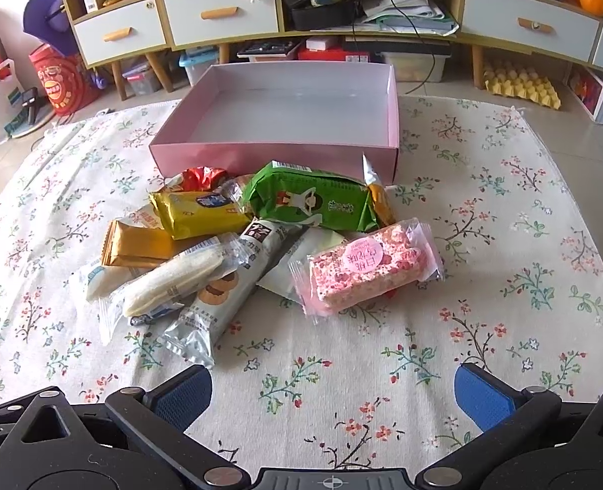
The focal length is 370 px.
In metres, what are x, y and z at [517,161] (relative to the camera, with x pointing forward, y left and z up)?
(0.364, -0.240, 0.099)

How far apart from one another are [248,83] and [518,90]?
100.6cm

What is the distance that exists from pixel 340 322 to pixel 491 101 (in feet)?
3.573

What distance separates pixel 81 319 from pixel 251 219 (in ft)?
0.581

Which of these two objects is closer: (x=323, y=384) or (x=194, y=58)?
(x=323, y=384)

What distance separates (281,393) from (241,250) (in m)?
0.106

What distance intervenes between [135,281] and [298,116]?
28.5 centimetres

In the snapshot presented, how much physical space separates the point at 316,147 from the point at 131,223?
0.588 ft

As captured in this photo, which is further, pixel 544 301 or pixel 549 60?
pixel 549 60

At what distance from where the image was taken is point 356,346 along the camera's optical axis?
250 mm

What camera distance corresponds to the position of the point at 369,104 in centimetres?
44.9

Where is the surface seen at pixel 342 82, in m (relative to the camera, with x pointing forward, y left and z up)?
(0.465, -0.050, 0.218)

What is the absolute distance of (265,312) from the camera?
275mm

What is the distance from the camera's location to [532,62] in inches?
44.43

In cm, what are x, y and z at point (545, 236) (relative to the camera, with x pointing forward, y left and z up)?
(29.2, -22.4, 1.2)

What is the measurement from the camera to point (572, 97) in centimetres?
106.8

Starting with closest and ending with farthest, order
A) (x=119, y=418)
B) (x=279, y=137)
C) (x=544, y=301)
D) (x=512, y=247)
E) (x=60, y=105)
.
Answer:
(x=119, y=418)
(x=544, y=301)
(x=512, y=247)
(x=279, y=137)
(x=60, y=105)

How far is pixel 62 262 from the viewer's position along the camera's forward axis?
0.330 meters

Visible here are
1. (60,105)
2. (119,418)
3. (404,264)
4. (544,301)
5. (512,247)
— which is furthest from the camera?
(60,105)

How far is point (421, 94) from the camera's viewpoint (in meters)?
1.062

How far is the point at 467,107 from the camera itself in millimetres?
439

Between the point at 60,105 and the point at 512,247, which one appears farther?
the point at 60,105

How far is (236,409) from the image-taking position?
228 millimetres
